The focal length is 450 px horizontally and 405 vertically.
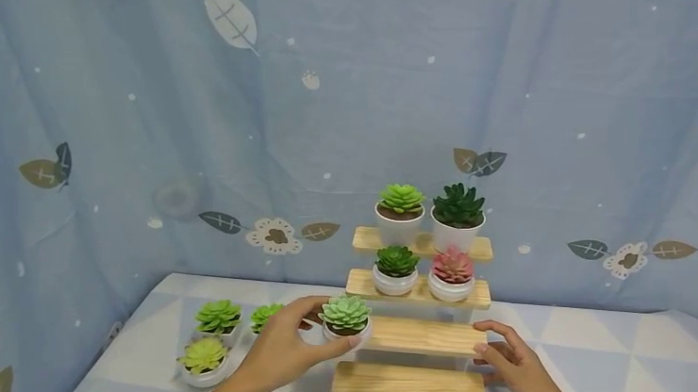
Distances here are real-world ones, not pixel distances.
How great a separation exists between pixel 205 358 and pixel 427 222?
1.194 ft

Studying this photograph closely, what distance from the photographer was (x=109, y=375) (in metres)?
0.650

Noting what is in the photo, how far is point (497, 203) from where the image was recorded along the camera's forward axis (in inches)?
27.45

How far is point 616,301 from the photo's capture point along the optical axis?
31.20 inches

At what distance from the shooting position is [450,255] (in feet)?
1.875

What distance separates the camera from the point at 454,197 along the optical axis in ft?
1.886

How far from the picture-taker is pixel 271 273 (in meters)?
0.824

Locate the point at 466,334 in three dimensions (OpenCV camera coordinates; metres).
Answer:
(0.160, 0.210, 0.580)

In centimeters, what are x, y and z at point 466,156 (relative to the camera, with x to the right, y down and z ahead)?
(17.2, -6.5, 64.3)

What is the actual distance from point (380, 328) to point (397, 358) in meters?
0.097

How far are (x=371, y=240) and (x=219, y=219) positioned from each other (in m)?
0.271

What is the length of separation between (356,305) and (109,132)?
42.5 centimetres

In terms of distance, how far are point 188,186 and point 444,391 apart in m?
0.504

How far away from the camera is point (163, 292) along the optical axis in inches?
31.31

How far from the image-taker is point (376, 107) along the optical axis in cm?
61.6

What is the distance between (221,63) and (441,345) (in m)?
0.491

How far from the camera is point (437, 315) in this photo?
0.753 meters

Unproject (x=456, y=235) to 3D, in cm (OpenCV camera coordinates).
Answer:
(14.7, 6.0, 59.6)
